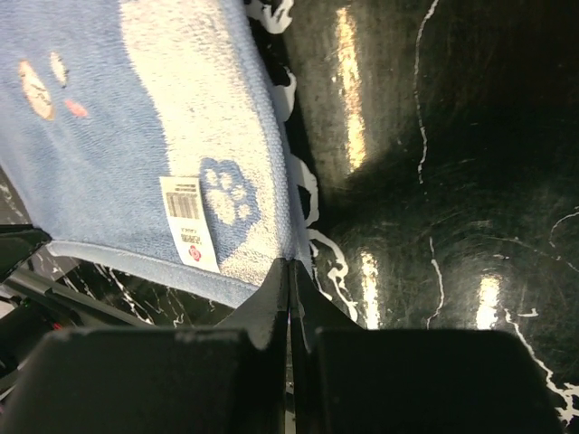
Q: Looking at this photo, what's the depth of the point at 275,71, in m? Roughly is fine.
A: 0.12
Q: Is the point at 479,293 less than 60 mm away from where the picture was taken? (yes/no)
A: no
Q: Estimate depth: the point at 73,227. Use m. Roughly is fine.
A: 0.26
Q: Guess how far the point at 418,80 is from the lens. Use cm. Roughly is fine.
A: 10
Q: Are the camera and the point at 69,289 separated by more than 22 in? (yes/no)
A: no
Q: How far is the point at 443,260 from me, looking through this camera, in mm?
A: 132
